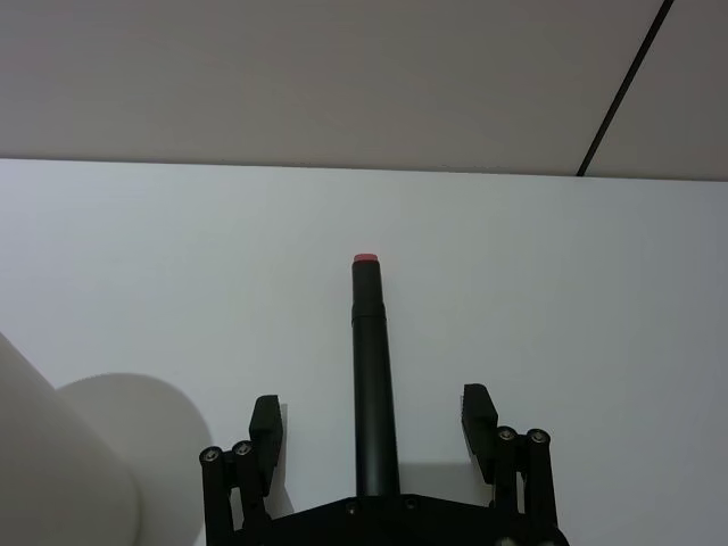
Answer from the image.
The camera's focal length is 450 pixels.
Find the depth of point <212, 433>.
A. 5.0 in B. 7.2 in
B. 7.2 in
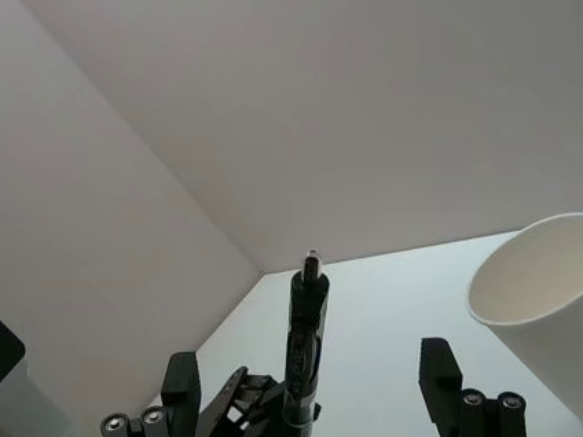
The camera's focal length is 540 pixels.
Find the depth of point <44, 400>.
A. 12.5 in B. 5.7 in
A. 12.5 in
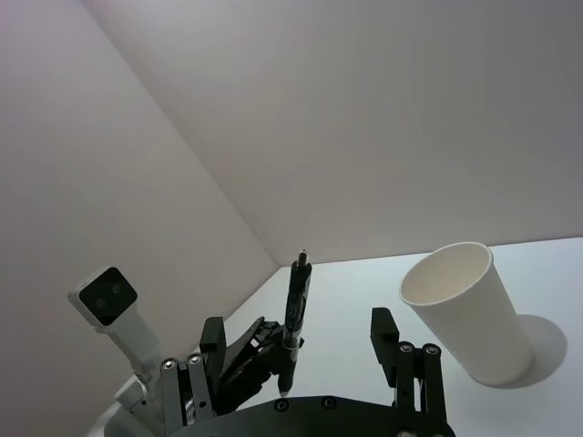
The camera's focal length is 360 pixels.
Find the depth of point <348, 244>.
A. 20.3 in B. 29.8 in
B. 29.8 in
